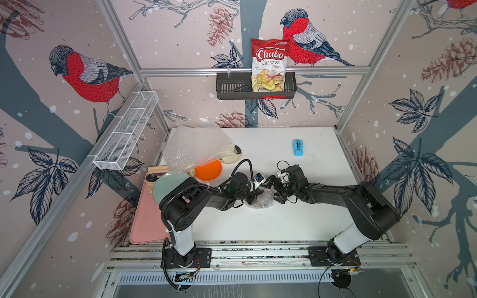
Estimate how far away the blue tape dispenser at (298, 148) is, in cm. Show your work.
Endpoints: (298, 139), (298, 157)
True size ~ 11.2 cm
Size in pixels = 157 - 139 = 18 px
Focal length ~ 180 px
Depth = focal length * true size / size in pixels = 180 * 11.2 / 18 = 112.0 cm
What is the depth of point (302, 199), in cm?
70.1
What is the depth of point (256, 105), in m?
1.148
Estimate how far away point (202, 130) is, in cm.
120.8
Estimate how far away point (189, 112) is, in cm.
117.0
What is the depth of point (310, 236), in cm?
81.5
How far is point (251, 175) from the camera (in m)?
0.800
